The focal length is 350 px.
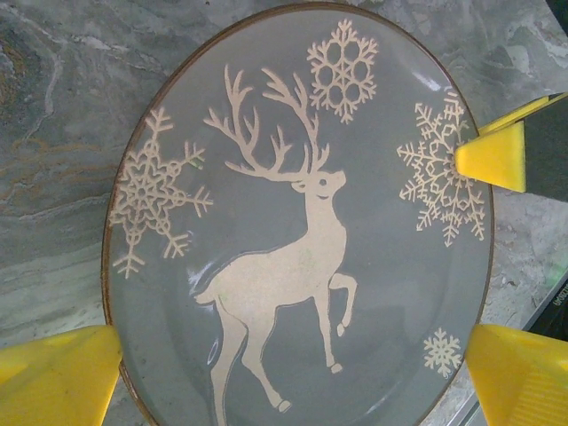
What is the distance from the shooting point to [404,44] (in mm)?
167

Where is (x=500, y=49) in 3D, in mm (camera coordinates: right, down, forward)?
(154, -119, 249)

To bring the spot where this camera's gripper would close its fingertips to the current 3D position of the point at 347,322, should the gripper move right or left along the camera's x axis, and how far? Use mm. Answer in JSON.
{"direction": "right", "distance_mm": 28}

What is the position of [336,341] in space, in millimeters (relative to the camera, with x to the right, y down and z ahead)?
(24, 63, 173)

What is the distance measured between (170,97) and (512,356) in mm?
127

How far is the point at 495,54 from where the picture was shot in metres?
0.25

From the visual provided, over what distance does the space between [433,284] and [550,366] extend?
14.3cm

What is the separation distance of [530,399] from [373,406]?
12.9 centimetres

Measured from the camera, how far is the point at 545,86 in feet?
0.93

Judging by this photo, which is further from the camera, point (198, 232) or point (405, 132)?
point (405, 132)

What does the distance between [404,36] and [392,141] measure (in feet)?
0.16

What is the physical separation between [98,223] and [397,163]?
0.472ft

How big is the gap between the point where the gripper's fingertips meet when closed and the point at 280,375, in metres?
0.08

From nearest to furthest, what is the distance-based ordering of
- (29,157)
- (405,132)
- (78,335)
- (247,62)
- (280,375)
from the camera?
(78,335), (29,157), (247,62), (280,375), (405,132)

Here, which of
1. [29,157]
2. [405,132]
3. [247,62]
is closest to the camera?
[29,157]

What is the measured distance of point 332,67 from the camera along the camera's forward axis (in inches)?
6.15

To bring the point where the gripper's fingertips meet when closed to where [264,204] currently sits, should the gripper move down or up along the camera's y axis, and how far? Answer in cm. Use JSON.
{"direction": "up", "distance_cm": 3.9}

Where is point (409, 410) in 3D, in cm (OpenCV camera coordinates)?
(6.7, 10.9, 19.1)

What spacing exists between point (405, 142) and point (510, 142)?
5.0 centimetres

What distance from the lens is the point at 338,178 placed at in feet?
0.55

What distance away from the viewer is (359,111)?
169 mm

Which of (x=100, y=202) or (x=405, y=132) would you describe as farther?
(x=405, y=132)

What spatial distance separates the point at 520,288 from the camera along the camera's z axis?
11.11 inches

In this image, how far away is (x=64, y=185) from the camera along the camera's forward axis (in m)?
0.12

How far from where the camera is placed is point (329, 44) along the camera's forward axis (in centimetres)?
15.2

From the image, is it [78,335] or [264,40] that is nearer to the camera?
[78,335]

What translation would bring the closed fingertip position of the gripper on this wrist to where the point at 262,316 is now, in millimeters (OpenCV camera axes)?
(-13, 10, 60)
